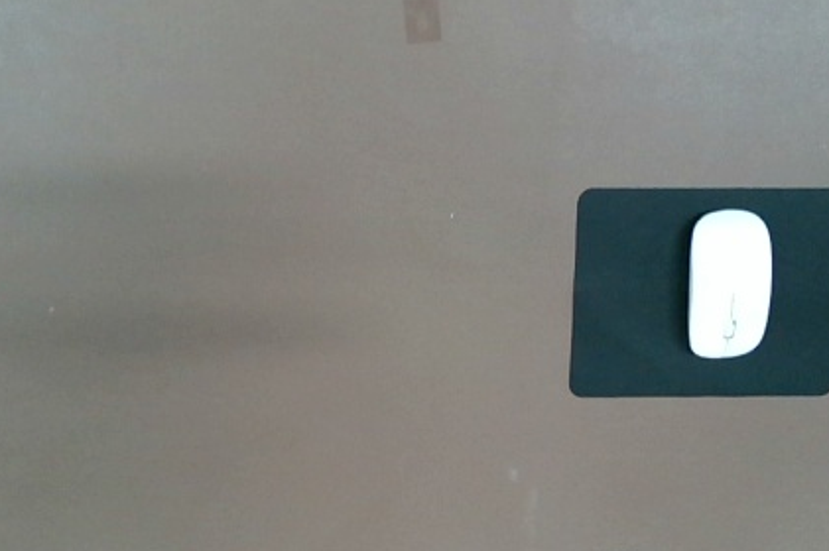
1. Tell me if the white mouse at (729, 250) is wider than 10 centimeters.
No
